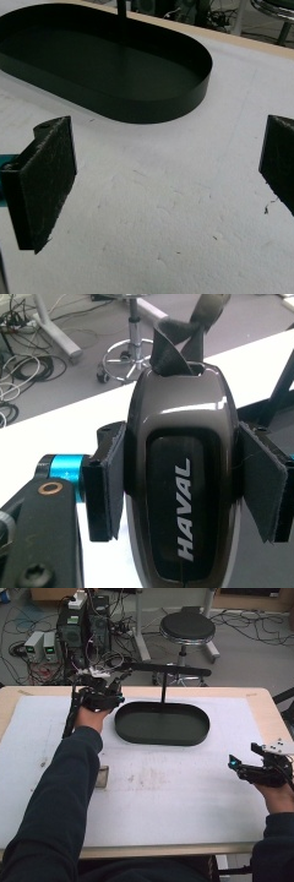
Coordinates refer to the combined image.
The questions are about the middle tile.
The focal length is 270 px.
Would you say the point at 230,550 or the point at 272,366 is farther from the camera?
the point at 272,366

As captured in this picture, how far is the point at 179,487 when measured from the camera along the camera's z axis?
9.2 centimetres

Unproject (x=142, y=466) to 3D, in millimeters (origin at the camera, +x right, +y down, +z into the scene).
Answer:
(-1, 9, 94)

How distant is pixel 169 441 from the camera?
9.3 centimetres

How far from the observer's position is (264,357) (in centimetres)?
36.9

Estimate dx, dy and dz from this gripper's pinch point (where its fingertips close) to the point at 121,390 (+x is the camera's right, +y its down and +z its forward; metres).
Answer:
(-0.045, -0.069, 0.212)

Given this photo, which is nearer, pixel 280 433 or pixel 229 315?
pixel 280 433

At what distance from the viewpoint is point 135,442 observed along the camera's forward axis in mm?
96

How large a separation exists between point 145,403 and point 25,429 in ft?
0.743

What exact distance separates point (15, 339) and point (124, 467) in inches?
67.59

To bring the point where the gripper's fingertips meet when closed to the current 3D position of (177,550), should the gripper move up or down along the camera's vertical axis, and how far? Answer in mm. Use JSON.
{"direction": "down", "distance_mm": 31}

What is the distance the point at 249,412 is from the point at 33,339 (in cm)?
157.4

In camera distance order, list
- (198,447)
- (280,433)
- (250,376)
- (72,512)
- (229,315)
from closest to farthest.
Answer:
(72,512) → (198,447) → (280,433) → (250,376) → (229,315)

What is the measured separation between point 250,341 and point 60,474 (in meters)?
1.690

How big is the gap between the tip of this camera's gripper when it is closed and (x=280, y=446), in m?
0.189

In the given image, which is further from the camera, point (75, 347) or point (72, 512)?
point (75, 347)

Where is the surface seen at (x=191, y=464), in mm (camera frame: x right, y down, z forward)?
(16, 8, 92)

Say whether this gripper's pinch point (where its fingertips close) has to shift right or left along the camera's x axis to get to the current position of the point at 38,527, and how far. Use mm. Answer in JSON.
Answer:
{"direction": "left", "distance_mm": 38}

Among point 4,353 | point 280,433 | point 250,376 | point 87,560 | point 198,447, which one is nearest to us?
point 198,447

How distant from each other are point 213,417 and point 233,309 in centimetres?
197.8

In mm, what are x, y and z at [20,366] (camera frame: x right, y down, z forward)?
(-644, -378, 1377)

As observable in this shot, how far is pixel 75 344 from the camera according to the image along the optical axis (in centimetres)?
139.9

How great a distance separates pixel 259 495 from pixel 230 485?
10 millimetres

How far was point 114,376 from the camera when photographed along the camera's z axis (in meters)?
1.271

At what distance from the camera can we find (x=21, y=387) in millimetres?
1283

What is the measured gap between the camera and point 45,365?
1.380 meters

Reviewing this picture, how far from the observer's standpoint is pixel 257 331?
1599mm
